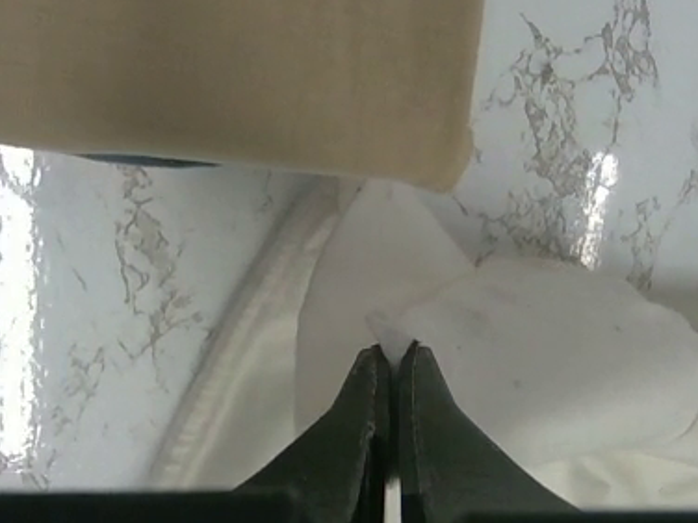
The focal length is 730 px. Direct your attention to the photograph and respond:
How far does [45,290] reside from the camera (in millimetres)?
250

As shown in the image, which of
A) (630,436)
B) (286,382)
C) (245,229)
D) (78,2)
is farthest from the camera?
(630,436)

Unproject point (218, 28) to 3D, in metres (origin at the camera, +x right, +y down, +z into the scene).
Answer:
(-0.024, -0.043, 0.137)

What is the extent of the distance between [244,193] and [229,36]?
0.399 feet

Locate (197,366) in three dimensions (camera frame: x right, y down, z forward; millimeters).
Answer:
(-55, 39, 272)

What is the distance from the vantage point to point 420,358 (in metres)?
0.129

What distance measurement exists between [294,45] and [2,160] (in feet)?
0.444

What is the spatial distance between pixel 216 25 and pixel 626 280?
234mm

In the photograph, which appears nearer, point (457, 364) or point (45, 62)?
point (45, 62)

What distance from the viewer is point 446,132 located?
0.155 metres

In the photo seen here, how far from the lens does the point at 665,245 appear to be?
312mm

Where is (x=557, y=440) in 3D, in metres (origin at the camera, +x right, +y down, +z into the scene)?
(0.088, 0.075, 0.299)

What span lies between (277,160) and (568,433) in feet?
0.679

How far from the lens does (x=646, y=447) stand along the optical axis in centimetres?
33.9

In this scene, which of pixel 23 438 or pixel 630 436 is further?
pixel 630 436

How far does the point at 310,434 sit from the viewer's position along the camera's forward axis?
0.096m

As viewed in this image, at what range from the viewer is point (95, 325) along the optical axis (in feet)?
0.845

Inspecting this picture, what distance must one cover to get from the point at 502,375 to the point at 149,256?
136 mm

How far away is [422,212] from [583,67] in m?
0.087

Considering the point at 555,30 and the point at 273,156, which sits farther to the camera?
the point at 555,30

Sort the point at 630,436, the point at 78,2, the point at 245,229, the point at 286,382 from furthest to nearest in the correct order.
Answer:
the point at 630,436 > the point at 286,382 > the point at 245,229 > the point at 78,2

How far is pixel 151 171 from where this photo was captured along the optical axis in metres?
0.248

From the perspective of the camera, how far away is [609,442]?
12.52 inches
